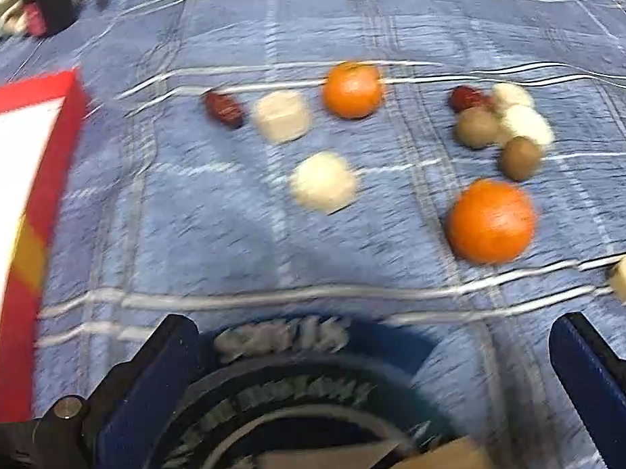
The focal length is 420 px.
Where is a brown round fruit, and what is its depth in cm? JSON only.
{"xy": [478, 128], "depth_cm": 20.9}
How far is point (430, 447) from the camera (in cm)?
12.5
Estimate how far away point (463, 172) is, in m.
0.21
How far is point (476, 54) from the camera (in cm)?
28.2
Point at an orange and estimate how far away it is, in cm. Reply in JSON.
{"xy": [493, 219], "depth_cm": 15.6}
